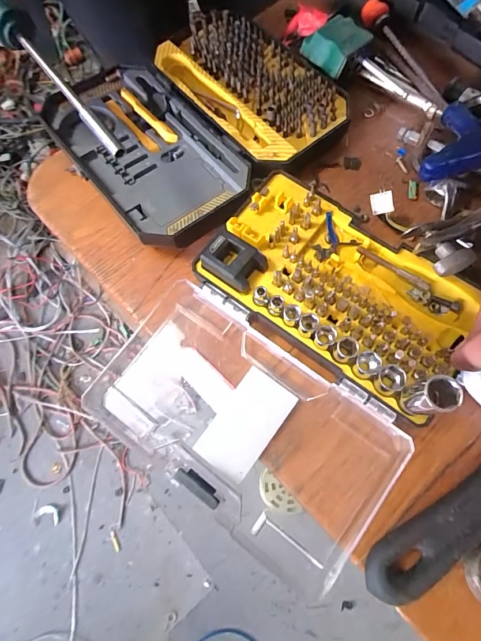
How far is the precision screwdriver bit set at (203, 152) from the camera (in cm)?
29.9
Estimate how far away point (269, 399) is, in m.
0.22
